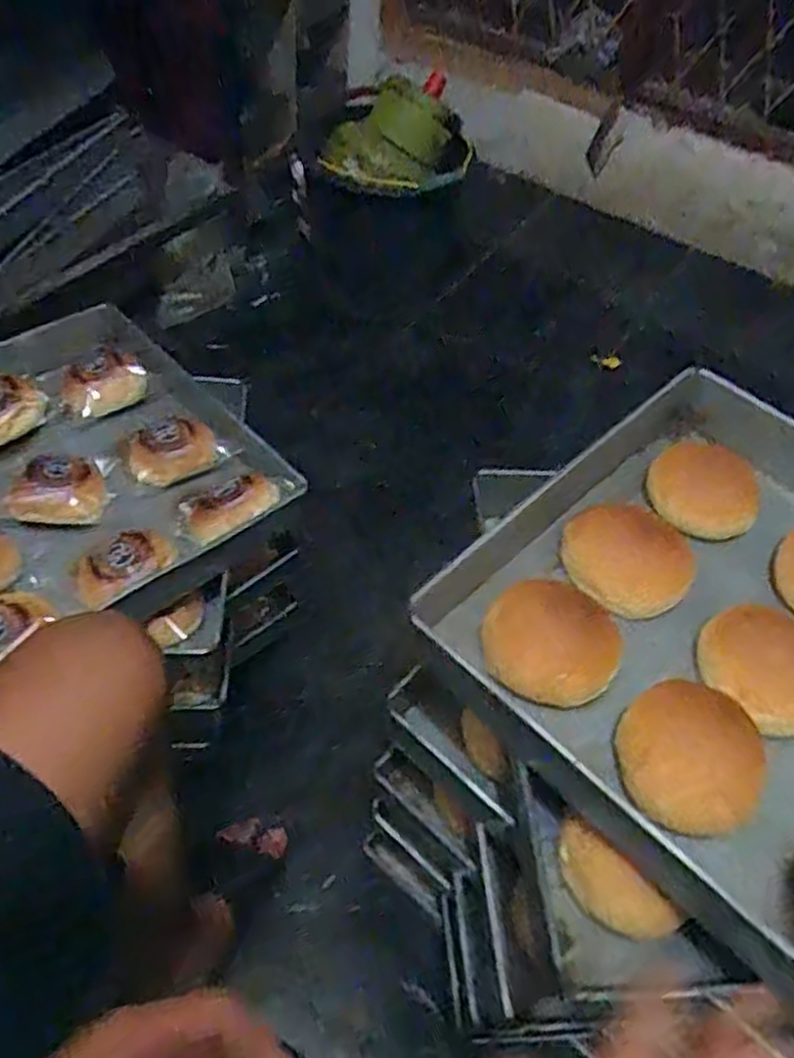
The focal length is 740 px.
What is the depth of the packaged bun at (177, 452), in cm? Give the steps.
Endpoints: (127, 468), (214, 434)
Actual size ~ 10.6 cm
Size in pixels = sqrt((214 - 127)**2 + (468 - 434)**2) = 93 px
Depth = focal length * actual size / size in pixels = 740 * 10.6 / 93 = 84.3 cm
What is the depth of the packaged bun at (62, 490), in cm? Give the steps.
Endpoints: (4, 497), (108, 497)
Actual size ~ 11.1 cm
Size in pixels = 108 - 4 = 104 px
Depth = focal length * actual size / size in pixels = 740 * 11.1 / 104 = 79.0 cm
